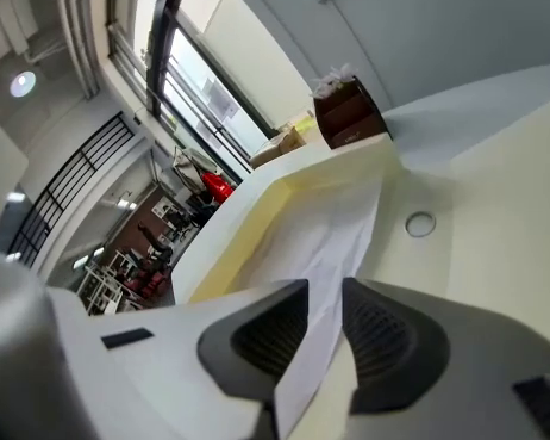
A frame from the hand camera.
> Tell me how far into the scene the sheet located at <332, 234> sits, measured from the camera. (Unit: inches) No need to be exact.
8 inches
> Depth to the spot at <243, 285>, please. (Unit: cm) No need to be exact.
25 centimeters
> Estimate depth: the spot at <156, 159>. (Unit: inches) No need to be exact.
179 inches
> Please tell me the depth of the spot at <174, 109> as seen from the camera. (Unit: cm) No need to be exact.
268 centimeters
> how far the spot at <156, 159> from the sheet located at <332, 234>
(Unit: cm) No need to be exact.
573 centimeters
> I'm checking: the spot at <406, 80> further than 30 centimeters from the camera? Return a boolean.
true
